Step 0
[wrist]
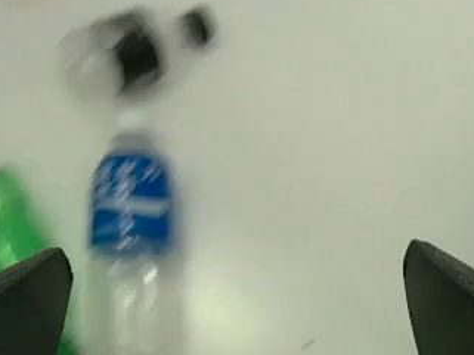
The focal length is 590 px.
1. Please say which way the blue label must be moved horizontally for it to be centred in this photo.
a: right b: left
a
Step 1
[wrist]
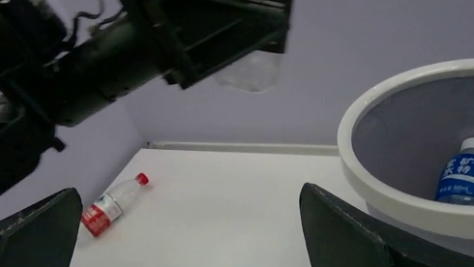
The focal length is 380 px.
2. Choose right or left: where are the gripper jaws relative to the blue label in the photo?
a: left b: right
a
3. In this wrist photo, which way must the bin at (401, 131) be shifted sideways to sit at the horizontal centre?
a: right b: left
b
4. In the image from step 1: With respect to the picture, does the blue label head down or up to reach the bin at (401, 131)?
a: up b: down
a
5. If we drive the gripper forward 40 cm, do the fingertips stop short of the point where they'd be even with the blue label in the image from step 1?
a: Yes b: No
b
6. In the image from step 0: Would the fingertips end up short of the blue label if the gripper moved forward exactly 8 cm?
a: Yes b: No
a
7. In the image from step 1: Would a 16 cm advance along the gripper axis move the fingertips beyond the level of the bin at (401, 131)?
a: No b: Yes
a
